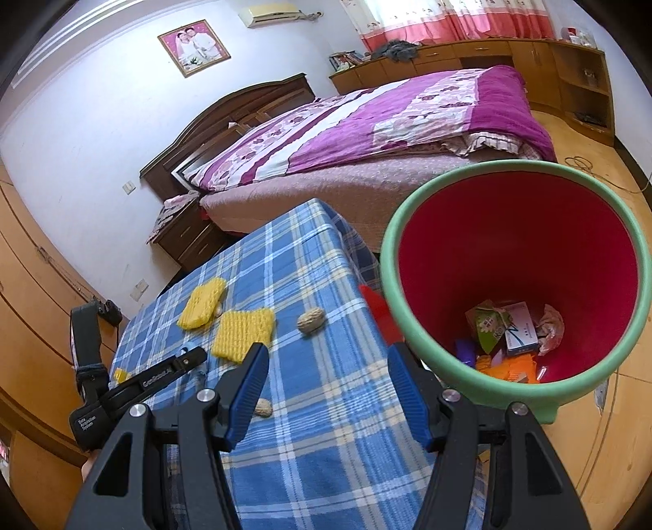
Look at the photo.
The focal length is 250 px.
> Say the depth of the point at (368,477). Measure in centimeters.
12.1 centimeters
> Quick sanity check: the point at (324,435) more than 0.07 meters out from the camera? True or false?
true
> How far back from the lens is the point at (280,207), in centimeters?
99.2 centimeters
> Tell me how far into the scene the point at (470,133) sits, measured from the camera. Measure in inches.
16.3 inches
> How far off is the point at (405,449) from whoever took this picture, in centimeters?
12.4 centimeters
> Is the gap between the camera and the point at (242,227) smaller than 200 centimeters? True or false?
true
